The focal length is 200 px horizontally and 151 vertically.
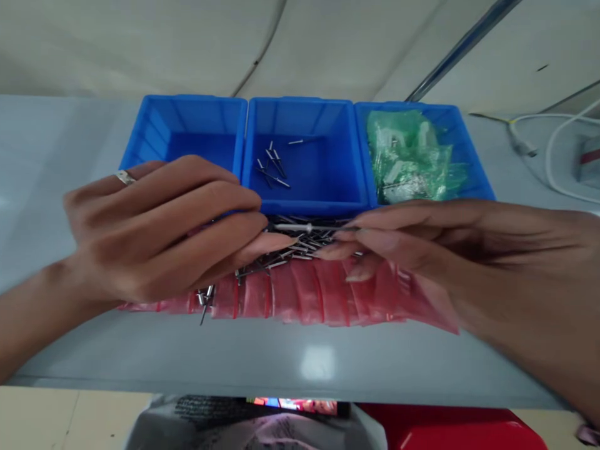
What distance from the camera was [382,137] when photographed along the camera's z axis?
0.19 metres

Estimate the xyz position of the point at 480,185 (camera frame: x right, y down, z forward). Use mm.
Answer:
(141, -42, 196)

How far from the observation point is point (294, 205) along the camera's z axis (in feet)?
0.49

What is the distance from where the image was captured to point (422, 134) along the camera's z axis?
0.20 metres

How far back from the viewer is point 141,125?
145mm

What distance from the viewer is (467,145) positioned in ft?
0.69

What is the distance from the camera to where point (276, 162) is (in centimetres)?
21.1

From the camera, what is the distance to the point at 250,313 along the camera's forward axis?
14.7 centimetres

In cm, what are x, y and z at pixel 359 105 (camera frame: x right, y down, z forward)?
(5.3, -14.9, 20.0)

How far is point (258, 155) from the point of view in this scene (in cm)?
20.7

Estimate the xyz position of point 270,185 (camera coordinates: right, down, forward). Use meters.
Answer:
(-0.031, -0.054, 0.202)

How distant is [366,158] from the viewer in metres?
0.18
